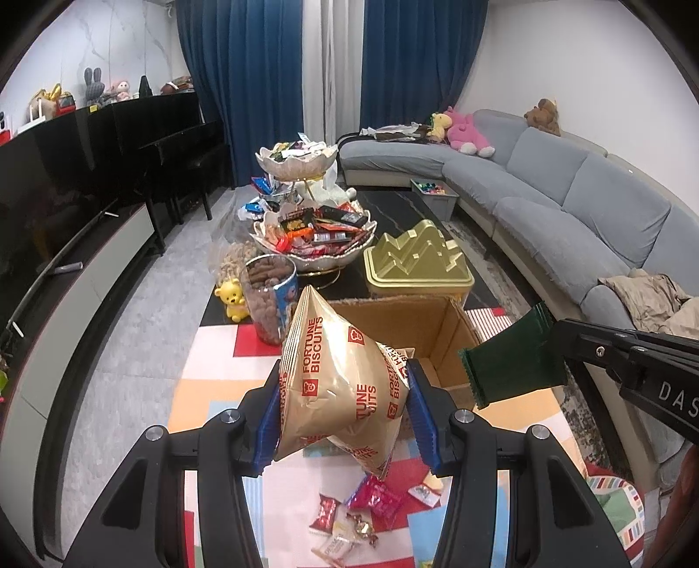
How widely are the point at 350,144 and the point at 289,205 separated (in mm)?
1460

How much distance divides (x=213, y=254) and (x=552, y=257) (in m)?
1.137

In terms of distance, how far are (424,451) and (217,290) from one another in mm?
506

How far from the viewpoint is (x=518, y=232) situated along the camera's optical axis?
1022 mm

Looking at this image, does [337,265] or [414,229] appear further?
[337,265]

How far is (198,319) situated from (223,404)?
0.824 meters

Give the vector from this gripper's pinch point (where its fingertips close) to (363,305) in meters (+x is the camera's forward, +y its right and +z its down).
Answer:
(0.224, 0.022, -0.023)

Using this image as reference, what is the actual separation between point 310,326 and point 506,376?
0.448 feet

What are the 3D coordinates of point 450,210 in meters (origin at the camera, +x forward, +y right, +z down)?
(1.685, 0.712, -0.592)

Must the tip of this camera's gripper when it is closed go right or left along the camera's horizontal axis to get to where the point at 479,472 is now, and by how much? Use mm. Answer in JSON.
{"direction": "right", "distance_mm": 34}

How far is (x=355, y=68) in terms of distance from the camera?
1.831m

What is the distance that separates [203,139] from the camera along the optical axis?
1676 mm

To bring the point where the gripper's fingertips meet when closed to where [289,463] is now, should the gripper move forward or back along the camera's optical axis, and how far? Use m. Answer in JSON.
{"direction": "forward", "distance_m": 0.193}

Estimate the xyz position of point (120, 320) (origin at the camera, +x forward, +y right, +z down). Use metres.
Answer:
(1.044, -1.191, 0.126)

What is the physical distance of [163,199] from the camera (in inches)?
57.82

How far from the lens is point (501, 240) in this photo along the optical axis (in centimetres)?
122.7

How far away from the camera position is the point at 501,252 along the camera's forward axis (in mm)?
1355

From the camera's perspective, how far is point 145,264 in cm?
138.3

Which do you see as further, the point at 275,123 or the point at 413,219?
the point at 275,123

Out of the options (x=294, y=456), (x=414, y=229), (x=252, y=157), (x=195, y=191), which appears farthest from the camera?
(x=252, y=157)

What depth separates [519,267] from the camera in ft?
3.639

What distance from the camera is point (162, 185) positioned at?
140.0cm

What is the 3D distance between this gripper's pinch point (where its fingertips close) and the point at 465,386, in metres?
0.185

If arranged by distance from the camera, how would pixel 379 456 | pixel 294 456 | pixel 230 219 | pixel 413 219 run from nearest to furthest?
pixel 379 456 < pixel 294 456 < pixel 230 219 < pixel 413 219

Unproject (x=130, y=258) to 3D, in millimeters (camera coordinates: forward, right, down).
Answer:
(1132, -1202, -215)

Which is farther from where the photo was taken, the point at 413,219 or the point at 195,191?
the point at 195,191

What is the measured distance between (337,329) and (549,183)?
1980mm
